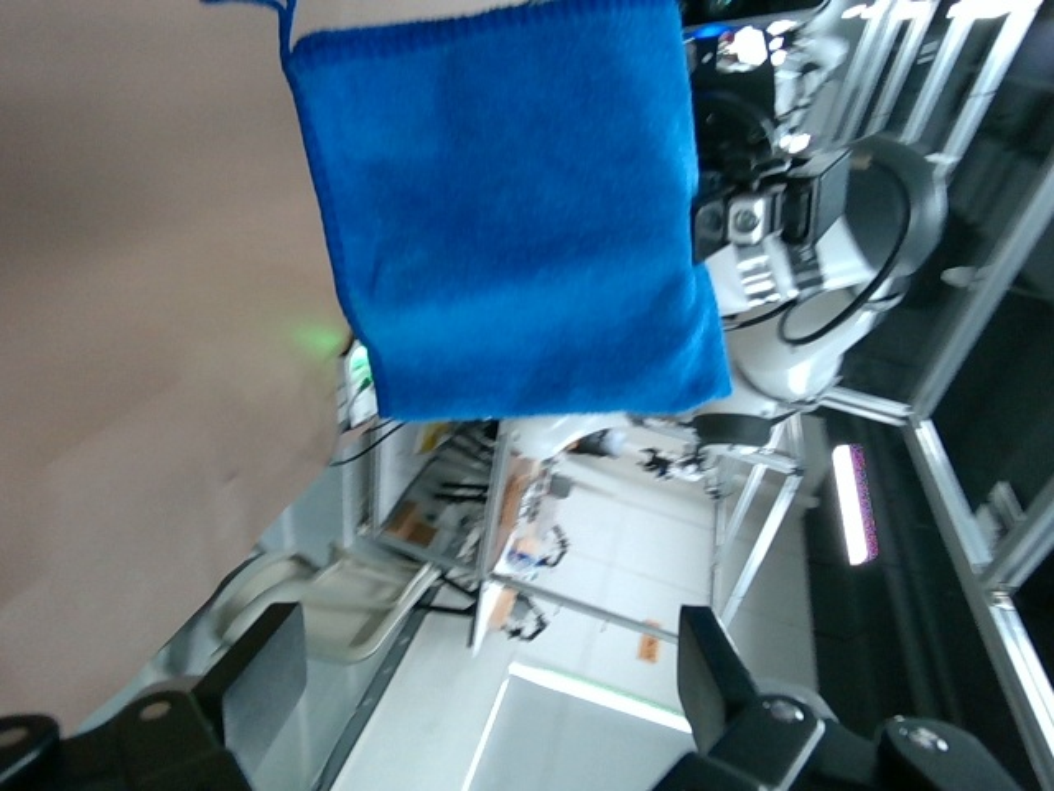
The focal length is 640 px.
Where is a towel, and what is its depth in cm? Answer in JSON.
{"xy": [503, 163], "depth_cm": 22.1}
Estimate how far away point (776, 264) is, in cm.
39.3
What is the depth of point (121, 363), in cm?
62.2
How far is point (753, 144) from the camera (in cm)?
35.9
